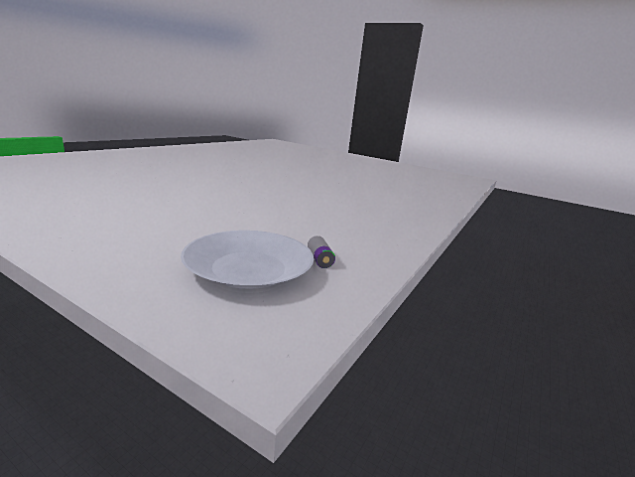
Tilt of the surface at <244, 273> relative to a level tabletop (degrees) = 0 degrees
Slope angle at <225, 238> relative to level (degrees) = 32 degrees
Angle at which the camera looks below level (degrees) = 21 degrees
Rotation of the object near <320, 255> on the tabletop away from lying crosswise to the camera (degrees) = 75 degrees
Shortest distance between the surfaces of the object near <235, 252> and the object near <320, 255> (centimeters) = 0.8cm
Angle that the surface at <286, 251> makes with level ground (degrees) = 30 degrees
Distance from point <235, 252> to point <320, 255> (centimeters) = 11.3cm
